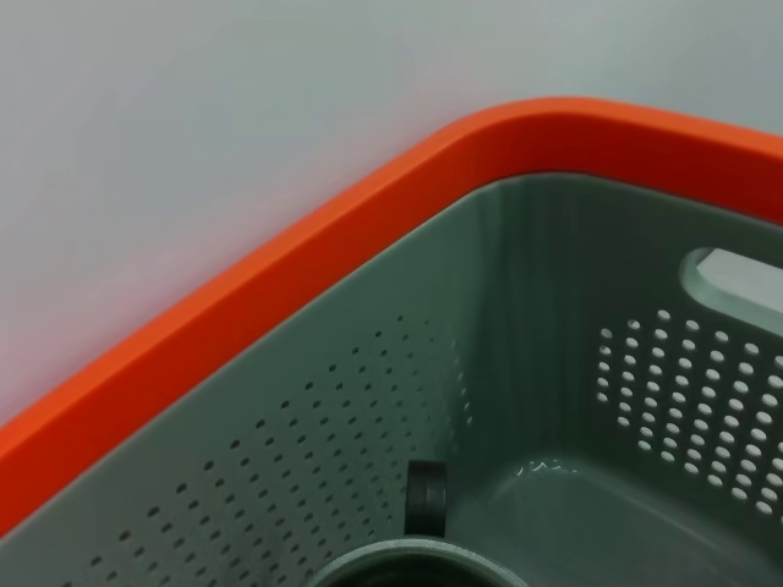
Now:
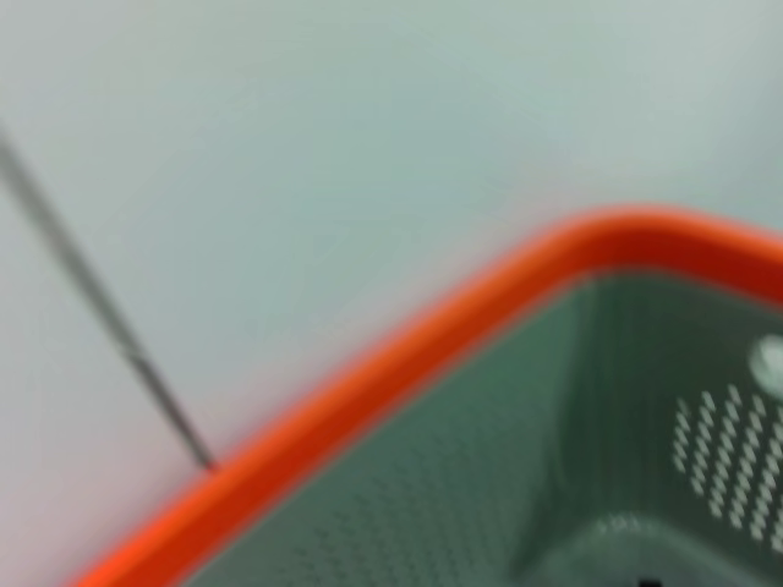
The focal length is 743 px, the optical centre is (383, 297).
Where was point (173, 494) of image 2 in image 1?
out of view
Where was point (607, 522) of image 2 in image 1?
[524, 467]
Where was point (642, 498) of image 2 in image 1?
[563, 436]
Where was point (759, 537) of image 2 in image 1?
[693, 470]
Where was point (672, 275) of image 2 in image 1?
[590, 172]
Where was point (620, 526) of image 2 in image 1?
[539, 469]
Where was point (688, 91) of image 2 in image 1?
out of view
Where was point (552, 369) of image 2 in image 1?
[454, 297]
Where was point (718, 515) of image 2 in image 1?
[647, 449]
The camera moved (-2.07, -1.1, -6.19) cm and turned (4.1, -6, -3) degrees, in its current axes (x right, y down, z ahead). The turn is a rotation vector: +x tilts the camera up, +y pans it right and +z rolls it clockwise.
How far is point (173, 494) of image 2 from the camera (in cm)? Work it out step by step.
In image 1: out of view, so can't triangulate
Estimated depth ≈ 27.1 cm
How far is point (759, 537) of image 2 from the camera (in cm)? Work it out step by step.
In image 1: (693, 470)
Lens distortion: small
With the camera's turn undone = (693, 470) rotated by (-4.1, 6, 3) degrees = (785, 557)
Parallax in x = 785 - 759 = 26 px
Pixels from centre = 785 - 383 = 402 px
Depth = (focal length × move right - pixels from centre × move ahead) / parallax = (743 × (-2.07) - 402 × (-6.19)) / 26 = (-1538.01 - (-2488.38)) / 26 = 950.37 / 26 = 36.6 cm
